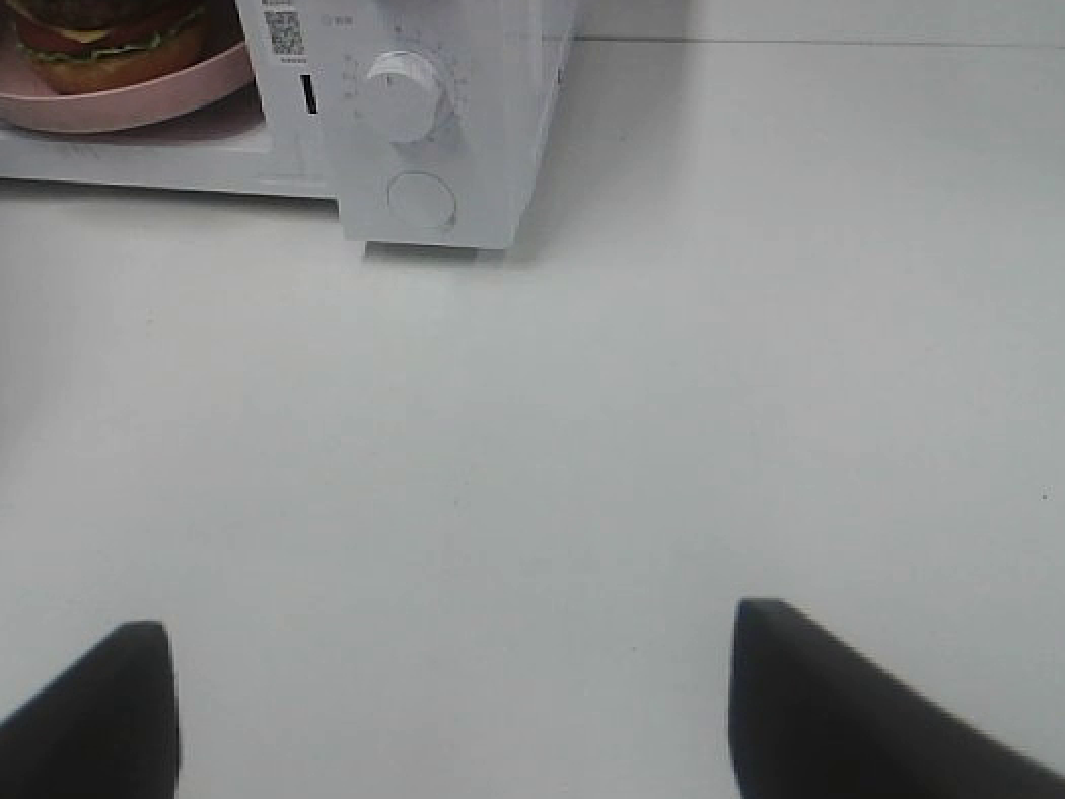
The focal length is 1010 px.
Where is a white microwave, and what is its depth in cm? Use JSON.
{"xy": [400, 102], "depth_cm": 44.1}
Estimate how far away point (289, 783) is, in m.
0.365
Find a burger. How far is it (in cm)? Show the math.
Location: (102, 27)
Edge pixels: (17, 30), (205, 30)
Span in pixels = 205 - 17 = 188 px
True span ≈ 9.6 cm
Distance from the camera = focal length × true span / span in pixels = 1010 × 9.6 / 188 = 51.6 cm
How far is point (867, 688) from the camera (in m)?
0.095
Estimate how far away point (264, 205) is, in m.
0.581
